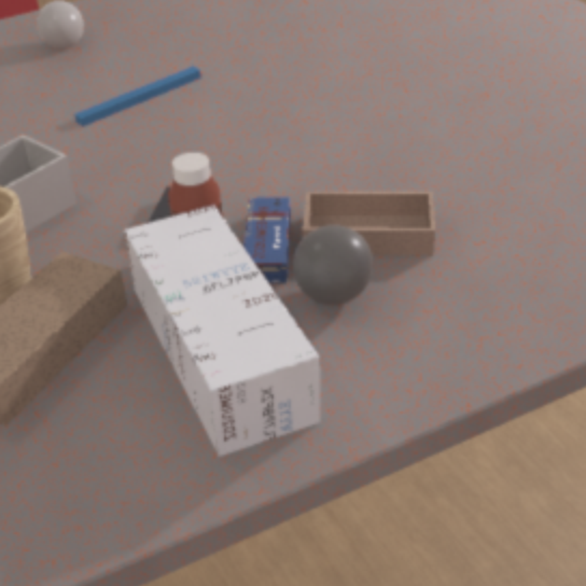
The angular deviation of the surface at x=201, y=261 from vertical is 90 deg.
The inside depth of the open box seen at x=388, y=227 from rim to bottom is 0.02 meters.
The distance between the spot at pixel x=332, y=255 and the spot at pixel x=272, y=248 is 0.09 meters.
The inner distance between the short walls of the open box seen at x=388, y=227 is 0.11 meters.
